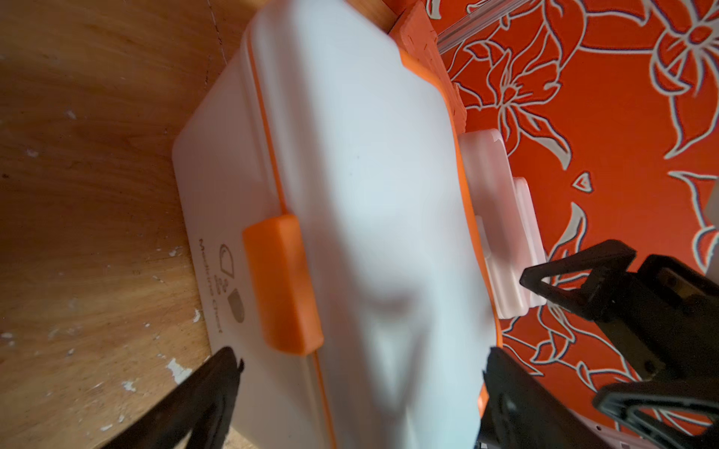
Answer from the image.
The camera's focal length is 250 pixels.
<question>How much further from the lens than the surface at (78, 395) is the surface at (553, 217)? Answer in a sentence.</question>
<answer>The gap is 465 mm.</answer>
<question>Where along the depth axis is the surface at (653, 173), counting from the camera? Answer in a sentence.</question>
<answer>It's 489 mm away.</answer>
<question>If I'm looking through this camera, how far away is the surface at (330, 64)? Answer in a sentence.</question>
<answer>Its depth is about 98 mm.</answer>
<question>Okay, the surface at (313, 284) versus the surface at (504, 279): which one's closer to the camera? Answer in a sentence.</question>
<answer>The surface at (313, 284) is the nearer one.</answer>
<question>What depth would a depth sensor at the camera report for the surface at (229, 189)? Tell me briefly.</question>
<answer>Estimated at 126 mm.</answer>
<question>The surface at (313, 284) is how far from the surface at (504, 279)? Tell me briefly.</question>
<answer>Roughly 261 mm.</answer>
